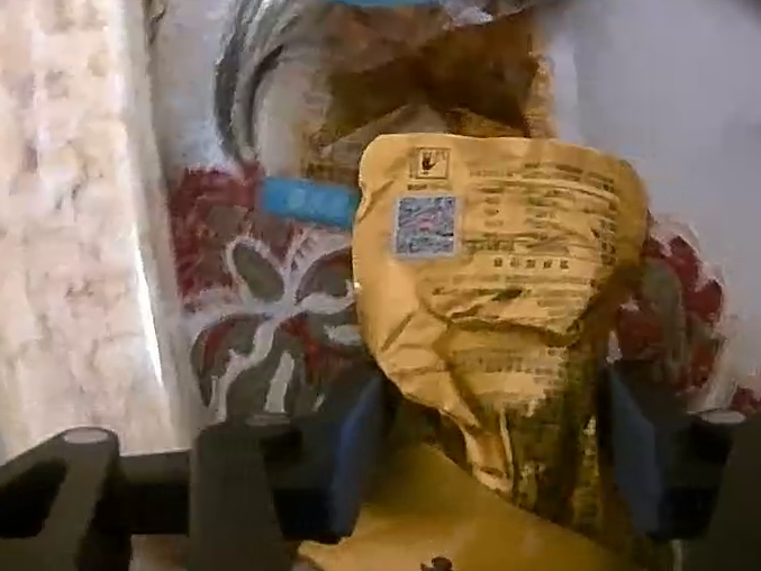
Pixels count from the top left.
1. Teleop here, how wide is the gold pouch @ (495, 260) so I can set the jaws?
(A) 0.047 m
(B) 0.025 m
A
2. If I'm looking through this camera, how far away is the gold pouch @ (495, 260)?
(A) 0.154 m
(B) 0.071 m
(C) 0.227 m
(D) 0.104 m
A
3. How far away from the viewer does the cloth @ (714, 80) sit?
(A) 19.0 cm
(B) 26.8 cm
A
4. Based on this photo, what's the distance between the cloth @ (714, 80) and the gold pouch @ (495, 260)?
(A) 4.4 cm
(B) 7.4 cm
B
